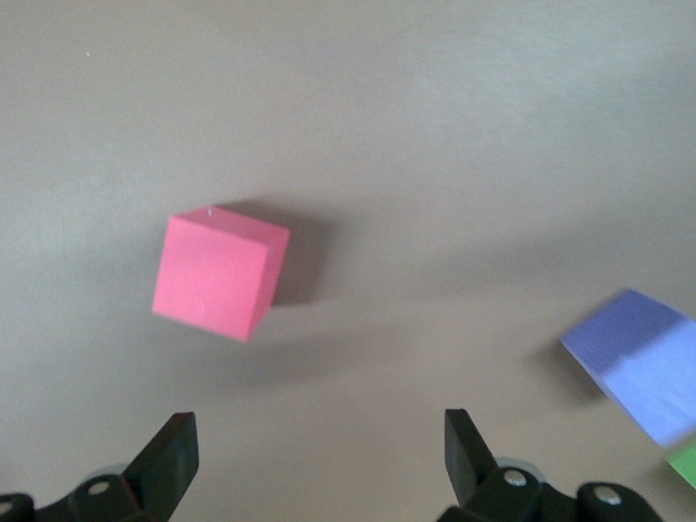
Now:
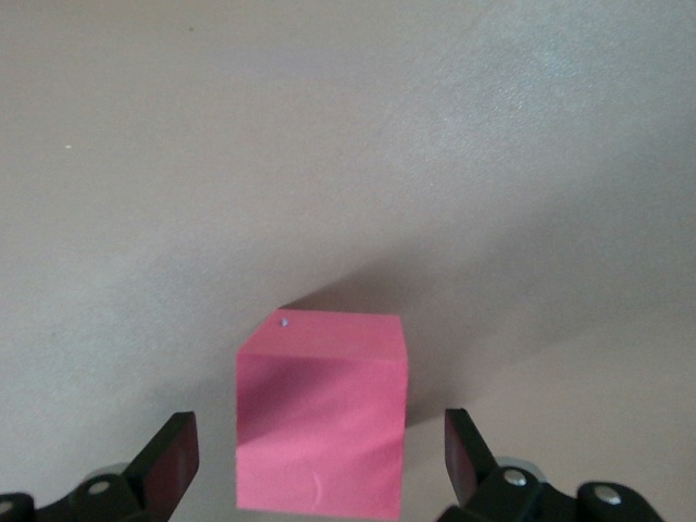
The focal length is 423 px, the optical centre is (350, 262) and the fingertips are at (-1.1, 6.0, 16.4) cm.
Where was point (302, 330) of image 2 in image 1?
[220, 219]
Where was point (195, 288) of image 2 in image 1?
[158, 177]
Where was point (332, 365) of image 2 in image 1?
[229, 240]
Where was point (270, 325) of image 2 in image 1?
[199, 212]
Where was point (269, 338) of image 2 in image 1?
[194, 217]
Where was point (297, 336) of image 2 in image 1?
[214, 221]
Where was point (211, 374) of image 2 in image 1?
[156, 238]
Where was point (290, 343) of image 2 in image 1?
[208, 222]
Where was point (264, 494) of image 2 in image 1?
[169, 305]
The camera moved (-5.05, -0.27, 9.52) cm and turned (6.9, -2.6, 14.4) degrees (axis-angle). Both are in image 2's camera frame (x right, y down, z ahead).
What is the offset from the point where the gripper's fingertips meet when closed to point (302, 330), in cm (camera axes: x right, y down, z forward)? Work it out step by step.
Same point in image 1: (220, 219)
Lens distortion: small
Corrected for the turn = (220, 219) rotated by (-6.9, 2.6, -14.4) degrees = (240, 301)
Parallax in x = 240 - 302 = -62 px
Pixels from centre = 240 - 350 = -110 px
Depth = (focal length × move right - pixels from centre × move ahead) / parallax = (423 × (-5.05) - (-110) × 9.52) / (-62) = (-2136.15 - (-1047.2)) / (-62) = -1088.95 / (-62) = 17.6 cm
Right of the camera = (x - centre x) × depth / focal length = (302 - 350) × 17.6 / 423 = -2.0 cm
Down from the camera = (y - centre y) × depth / focal length = (330 - 262) × 17.6 / 423 = 2.8 cm
From the fingertips = (right, down, depth) - fingertips = (-2.0, 2.8, 17.6) - (-1.1, 6.0, 16.4) = (-0.9, -3.2, 1.2) cm
Would closing now pinch that exact spot? no
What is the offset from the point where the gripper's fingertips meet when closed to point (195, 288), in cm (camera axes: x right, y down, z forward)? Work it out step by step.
Same point in image 1: (158, 177)
Lens distortion: small, but there's too little parallax to triangulate reliably
Estimated depth ≈ 20.0 cm
Right of the camera = (x - centre x) × depth / focal length = (195 - 350) × 20.0 / 423 = -7.3 cm
Down from the camera = (y - centre y) × depth / focal length = (288 - 262) × 20.0 / 423 = 1.2 cm
From the fingertips = (right, down, depth) - fingertips = (-7.3, 1.2, 20.0) - (-1.1, 6.0, 16.4) = (-6.2, -4.8, 3.6) cm
Would closing now pinch that exact spot? no
